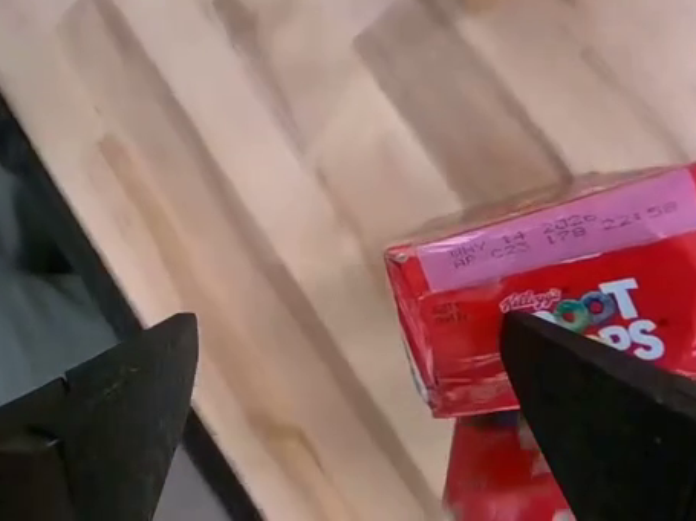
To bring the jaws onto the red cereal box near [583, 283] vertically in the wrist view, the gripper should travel 0.4cm up.
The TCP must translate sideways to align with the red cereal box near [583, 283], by 5.8cm to the right.
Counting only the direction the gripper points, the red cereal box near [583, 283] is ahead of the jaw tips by 1.6cm.
